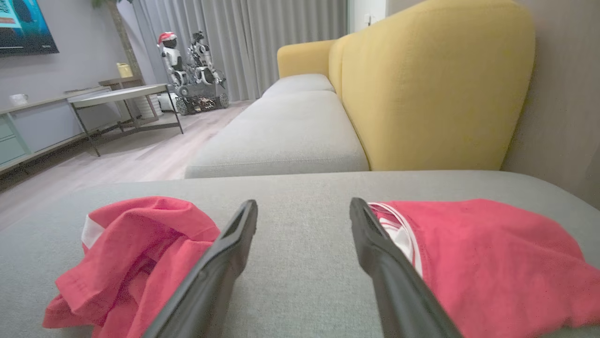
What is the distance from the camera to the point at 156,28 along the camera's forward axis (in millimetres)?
3361

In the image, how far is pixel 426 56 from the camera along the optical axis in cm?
46.1

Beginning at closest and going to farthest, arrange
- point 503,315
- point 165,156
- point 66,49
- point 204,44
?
point 503,315 < point 165,156 < point 66,49 < point 204,44

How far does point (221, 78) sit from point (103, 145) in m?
1.735

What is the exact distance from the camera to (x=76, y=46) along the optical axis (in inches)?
94.57

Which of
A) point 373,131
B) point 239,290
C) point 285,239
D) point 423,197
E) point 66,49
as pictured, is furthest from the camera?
point 66,49

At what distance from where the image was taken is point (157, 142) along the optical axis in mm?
2123

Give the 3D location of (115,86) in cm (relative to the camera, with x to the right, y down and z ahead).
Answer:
(-206.6, -113.5, 251.7)

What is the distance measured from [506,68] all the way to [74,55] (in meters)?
3.672

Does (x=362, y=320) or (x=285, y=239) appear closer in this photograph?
(x=362, y=320)

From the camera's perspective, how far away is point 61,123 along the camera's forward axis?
195.5cm

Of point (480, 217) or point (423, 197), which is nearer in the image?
point (480, 217)

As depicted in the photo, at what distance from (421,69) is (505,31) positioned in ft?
0.552

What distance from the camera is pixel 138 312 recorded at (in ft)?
0.628

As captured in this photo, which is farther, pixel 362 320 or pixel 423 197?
pixel 423 197

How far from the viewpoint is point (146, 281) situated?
0.689 feet

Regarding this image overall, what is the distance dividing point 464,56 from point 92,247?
66.9cm

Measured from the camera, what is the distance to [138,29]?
326.4 centimetres

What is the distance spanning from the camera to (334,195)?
15.15 inches

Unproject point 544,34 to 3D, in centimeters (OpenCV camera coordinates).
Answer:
(50.4, -31.5, 43.7)

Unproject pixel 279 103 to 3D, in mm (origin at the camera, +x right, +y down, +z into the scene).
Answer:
(-111, -456, 1246)

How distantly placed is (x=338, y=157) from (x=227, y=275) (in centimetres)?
60.8

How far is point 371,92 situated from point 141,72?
11.867ft
